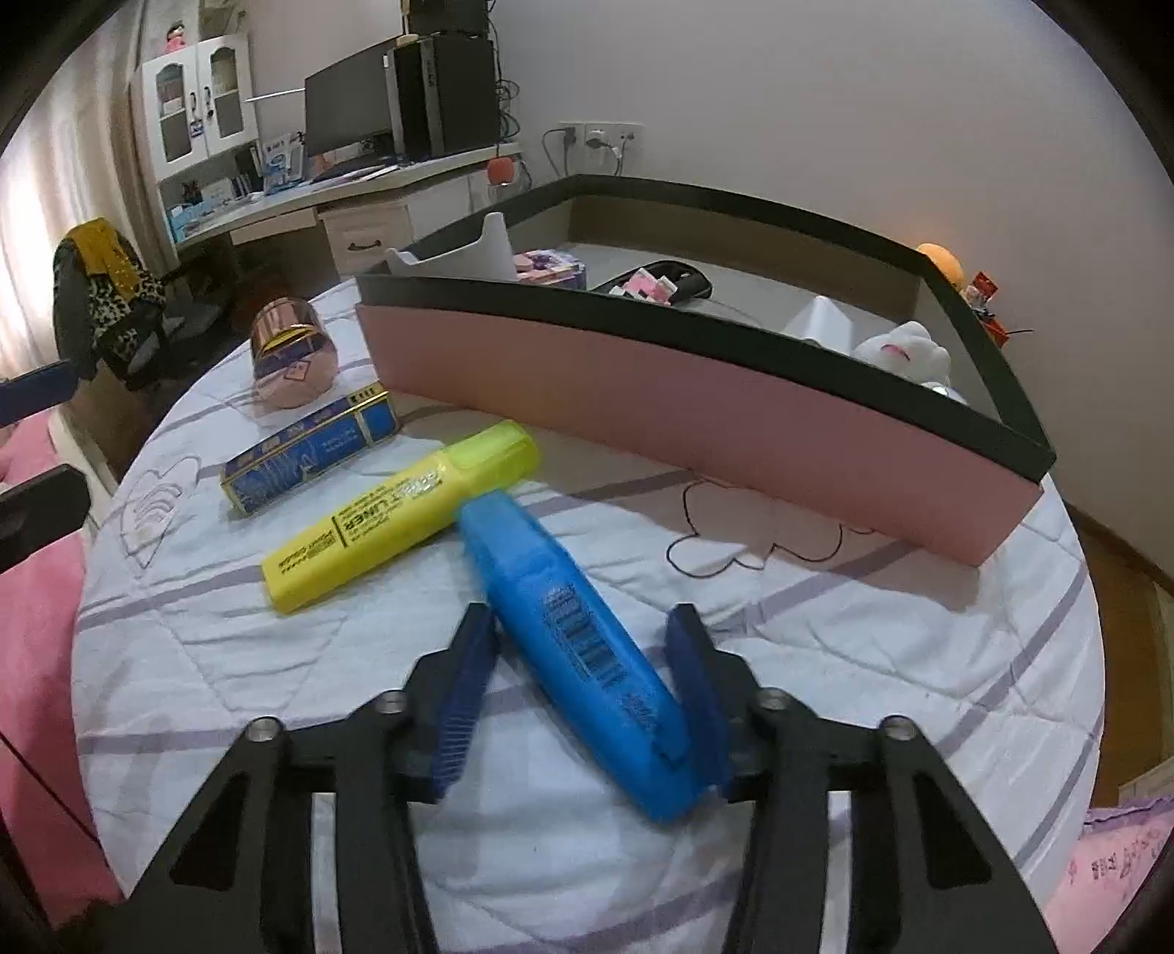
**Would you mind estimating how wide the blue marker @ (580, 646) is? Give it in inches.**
1.0 in.

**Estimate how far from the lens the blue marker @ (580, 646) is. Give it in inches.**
4.0 in.

